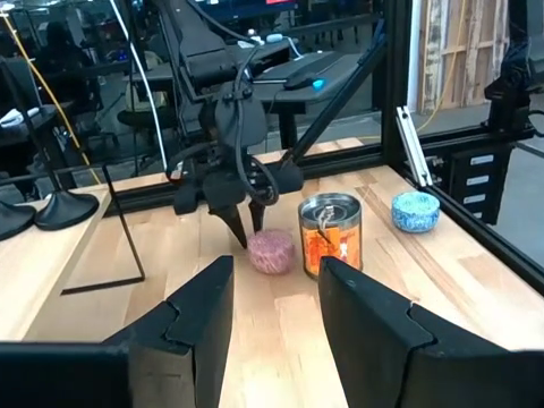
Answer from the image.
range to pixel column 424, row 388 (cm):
6
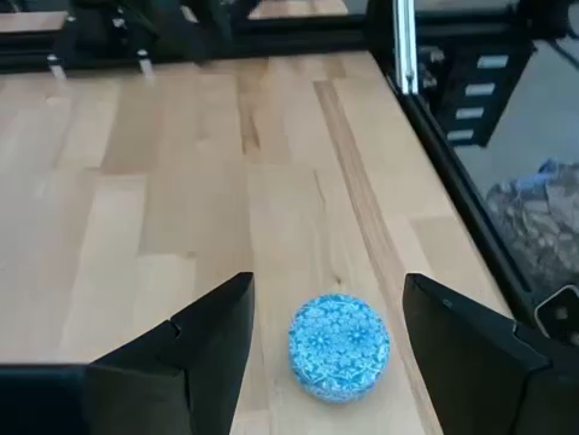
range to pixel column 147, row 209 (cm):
35
